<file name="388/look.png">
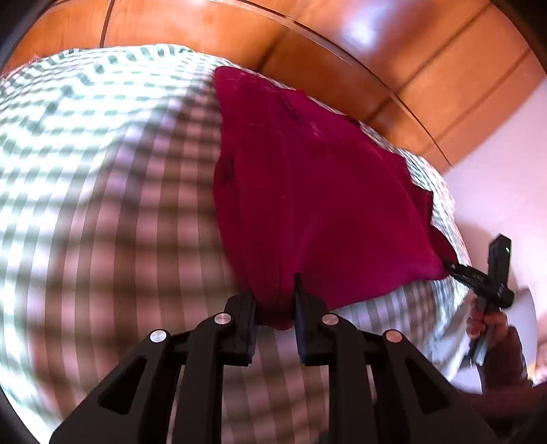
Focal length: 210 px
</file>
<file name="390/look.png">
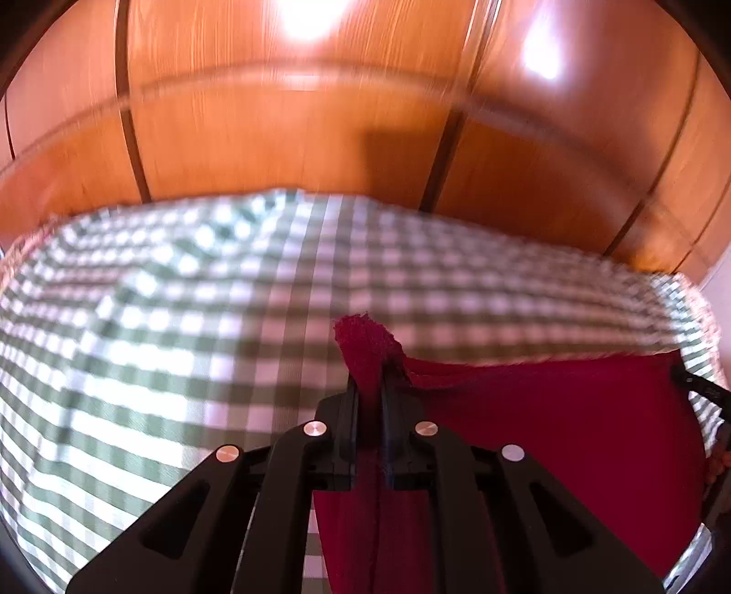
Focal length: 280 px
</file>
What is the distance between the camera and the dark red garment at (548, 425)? 5.7 inches
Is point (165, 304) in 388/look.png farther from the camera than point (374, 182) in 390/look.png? no
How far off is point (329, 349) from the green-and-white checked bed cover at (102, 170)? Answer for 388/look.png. 7.1 inches
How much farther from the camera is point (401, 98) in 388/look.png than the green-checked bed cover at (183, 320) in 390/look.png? 11.8 inches
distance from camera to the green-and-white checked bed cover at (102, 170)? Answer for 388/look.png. 4.6 inches
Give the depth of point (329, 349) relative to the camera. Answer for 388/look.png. 2.6 inches
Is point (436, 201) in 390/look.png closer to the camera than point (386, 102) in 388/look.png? yes
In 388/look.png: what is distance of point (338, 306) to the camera 6.3 inches
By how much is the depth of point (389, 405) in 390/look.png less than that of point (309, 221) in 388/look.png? 3.2 inches
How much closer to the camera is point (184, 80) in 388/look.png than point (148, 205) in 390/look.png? 2.0 inches
